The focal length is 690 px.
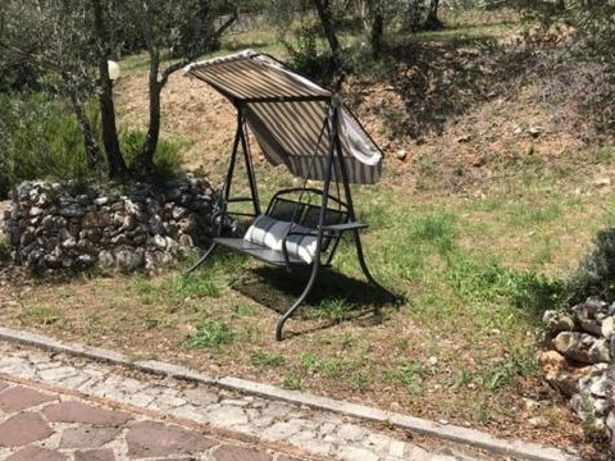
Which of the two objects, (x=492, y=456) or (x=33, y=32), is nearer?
(x=492, y=456)

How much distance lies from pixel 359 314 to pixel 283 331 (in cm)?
66

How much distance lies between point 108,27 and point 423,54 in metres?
7.33

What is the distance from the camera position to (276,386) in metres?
4.31

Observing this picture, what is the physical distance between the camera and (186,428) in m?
3.88

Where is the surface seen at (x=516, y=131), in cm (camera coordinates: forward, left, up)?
(1050, -313, 149)

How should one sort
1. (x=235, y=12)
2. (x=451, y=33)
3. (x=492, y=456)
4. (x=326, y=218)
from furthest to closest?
(x=451, y=33)
(x=235, y=12)
(x=326, y=218)
(x=492, y=456)

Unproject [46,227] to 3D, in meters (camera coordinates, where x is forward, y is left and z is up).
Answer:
(6.71, 2.59, 0.03)

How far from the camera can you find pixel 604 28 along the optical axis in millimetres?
4323

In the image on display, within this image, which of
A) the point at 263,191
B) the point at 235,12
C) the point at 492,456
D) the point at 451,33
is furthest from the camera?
the point at 451,33

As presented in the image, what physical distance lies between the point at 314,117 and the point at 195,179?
192cm

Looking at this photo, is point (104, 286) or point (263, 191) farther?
point (263, 191)

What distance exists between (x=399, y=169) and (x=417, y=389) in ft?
22.1

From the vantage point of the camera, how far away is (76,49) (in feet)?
22.6

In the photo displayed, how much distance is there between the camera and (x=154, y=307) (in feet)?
18.6

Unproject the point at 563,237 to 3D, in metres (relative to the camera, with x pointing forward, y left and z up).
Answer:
(7.33, -2.66, -0.07)

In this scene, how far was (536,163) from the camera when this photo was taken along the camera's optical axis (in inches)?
389

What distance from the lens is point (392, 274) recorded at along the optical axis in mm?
6394

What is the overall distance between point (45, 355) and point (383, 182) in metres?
6.56

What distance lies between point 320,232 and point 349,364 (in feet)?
3.71

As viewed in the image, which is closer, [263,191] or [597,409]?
[597,409]

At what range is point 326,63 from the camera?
13157 millimetres

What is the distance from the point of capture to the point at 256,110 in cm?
683
